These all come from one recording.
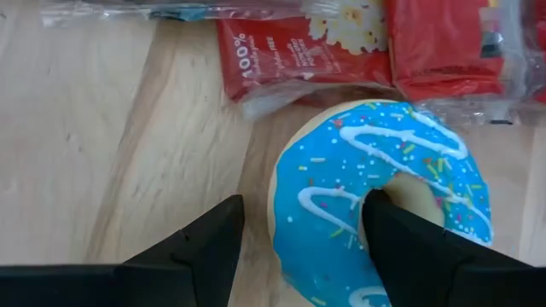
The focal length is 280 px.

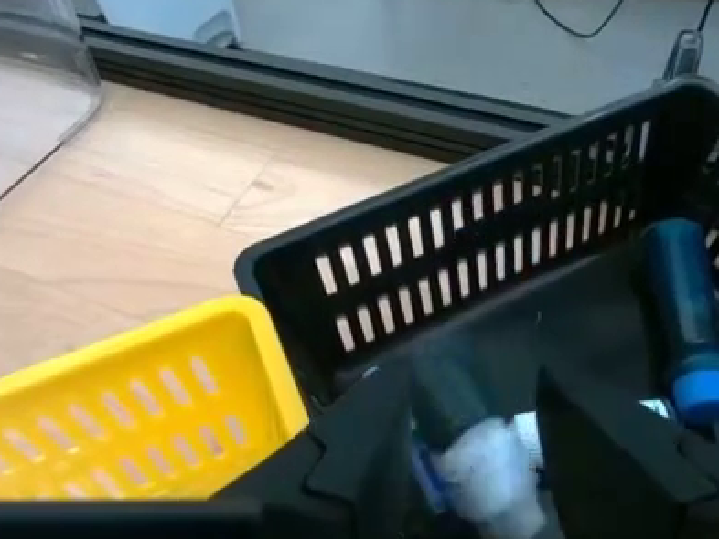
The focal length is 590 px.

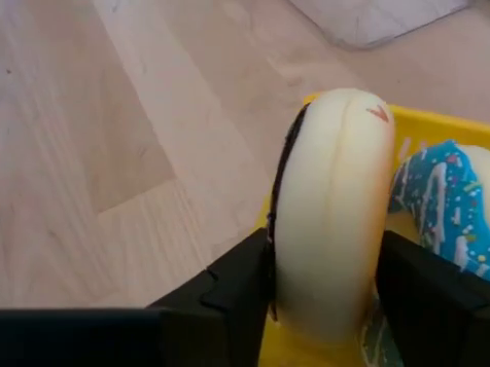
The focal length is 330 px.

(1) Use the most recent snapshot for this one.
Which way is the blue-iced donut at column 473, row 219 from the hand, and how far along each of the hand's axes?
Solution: 36 millimeters to the right, then 18 millimeters up, then 20 millimeters back.
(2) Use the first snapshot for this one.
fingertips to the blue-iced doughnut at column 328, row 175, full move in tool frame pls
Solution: 6 millimeters to the right, then 22 millimeters up, then 20 millimeters back.
